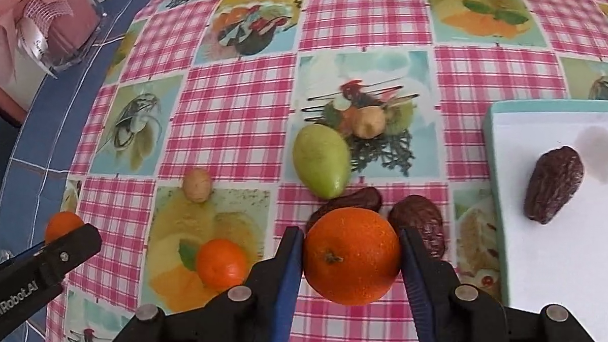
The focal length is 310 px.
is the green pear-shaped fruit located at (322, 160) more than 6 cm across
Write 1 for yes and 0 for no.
0
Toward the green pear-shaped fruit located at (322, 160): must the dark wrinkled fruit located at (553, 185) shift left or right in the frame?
Left.
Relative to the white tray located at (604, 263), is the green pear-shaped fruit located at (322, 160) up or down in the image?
Up.
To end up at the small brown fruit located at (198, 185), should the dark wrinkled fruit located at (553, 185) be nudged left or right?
Left.
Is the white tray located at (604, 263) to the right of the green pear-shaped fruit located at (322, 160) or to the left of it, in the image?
Right.
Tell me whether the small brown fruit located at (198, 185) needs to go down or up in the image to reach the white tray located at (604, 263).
Down.
